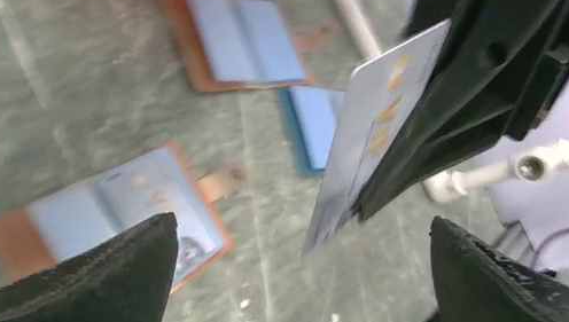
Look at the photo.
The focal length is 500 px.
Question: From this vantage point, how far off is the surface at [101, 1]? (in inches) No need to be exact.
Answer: 17 inches.

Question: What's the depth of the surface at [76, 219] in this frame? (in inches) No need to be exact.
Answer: 13 inches.

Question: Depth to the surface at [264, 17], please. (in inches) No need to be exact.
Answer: 22 inches.

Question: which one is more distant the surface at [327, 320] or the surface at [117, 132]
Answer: The surface at [327, 320].

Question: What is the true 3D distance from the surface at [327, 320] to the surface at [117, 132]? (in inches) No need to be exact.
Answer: 10 inches.

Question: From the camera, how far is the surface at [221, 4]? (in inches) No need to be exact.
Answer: 20 inches.

